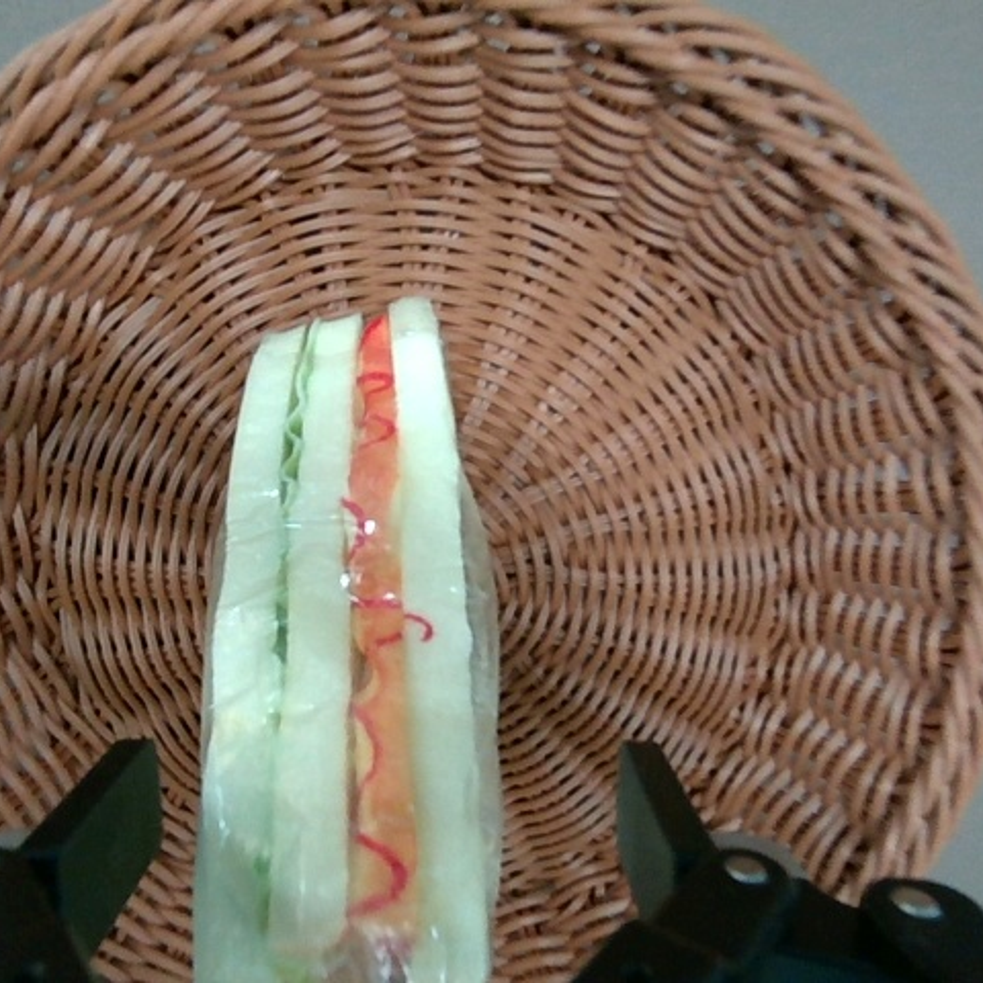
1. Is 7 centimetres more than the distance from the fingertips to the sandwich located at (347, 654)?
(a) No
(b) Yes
(b) Yes
